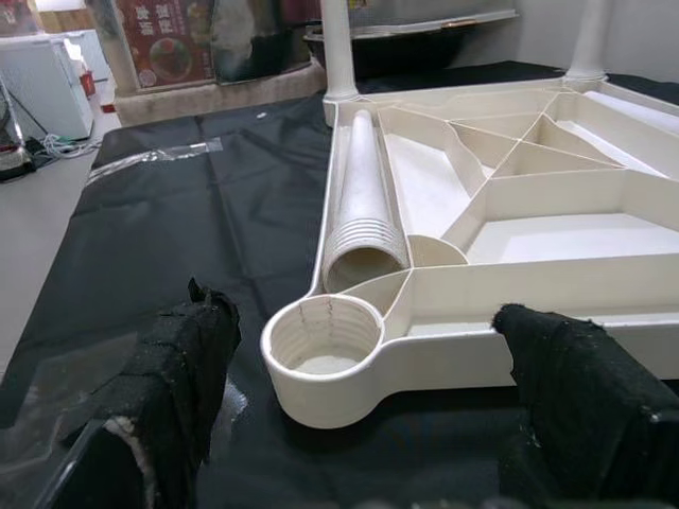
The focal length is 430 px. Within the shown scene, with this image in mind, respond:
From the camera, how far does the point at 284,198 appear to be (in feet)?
1.35

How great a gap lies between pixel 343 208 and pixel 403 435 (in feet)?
0.49

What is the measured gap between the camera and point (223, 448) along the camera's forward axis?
0.617ft

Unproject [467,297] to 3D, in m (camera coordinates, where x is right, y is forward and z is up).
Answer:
(0.067, 0.238, -0.024)

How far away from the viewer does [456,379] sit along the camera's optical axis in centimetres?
19.6

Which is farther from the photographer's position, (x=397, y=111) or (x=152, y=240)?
(x=397, y=111)

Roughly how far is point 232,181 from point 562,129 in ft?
1.09

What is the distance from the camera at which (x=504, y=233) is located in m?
0.32

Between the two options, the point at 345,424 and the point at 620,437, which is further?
the point at 345,424

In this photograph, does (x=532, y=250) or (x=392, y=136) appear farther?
(x=392, y=136)

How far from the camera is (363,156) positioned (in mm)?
380

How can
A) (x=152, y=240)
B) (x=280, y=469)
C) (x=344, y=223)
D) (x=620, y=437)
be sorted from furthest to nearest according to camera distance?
1. (x=152, y=240)
2. (x=344, y=223)
3. (x=280, y=469)
4. (x=620, y=437)

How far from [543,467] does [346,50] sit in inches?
21.78

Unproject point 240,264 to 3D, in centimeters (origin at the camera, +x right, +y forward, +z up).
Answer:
(-7.7, 31.6, -0.8)

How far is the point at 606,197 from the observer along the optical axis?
0.32 meters

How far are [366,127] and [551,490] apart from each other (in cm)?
44.8

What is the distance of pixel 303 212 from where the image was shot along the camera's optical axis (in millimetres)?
383

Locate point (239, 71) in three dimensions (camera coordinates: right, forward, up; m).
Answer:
(-0.252, 1.019, 0.431)

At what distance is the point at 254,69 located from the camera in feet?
3.39

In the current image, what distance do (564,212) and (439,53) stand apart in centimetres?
62.2

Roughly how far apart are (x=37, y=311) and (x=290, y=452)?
0.22 metres

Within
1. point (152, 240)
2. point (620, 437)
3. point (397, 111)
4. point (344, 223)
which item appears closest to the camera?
point (620, 437)

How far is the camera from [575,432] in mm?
72
